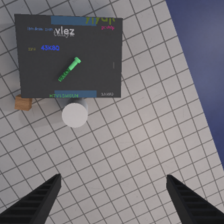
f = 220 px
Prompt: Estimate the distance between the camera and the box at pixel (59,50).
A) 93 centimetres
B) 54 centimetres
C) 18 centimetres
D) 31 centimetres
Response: D

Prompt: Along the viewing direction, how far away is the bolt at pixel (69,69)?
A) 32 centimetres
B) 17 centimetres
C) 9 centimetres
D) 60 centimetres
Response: A

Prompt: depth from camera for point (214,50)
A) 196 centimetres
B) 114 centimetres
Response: B

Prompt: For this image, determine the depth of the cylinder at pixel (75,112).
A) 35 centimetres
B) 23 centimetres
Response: A

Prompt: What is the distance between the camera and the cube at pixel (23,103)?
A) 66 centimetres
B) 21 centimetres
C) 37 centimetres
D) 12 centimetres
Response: C

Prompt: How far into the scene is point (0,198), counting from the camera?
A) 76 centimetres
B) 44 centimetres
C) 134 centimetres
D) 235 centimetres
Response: B

